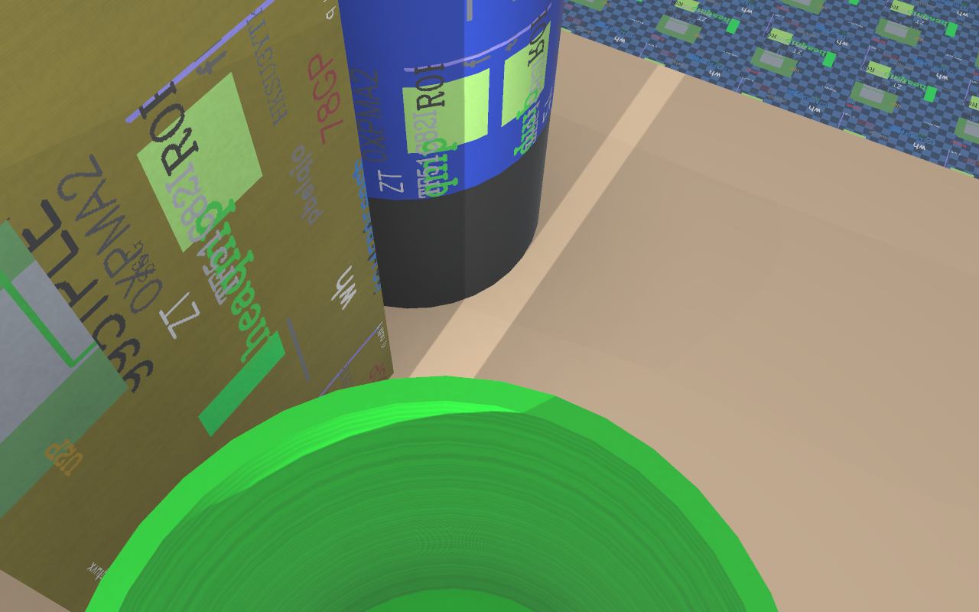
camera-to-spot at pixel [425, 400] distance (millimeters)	98
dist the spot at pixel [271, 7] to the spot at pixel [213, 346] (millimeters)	48
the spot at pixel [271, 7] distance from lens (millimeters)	99
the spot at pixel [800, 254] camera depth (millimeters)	215
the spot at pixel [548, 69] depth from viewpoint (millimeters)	166
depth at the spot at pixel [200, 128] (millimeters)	100
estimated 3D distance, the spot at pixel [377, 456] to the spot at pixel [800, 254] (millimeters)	140
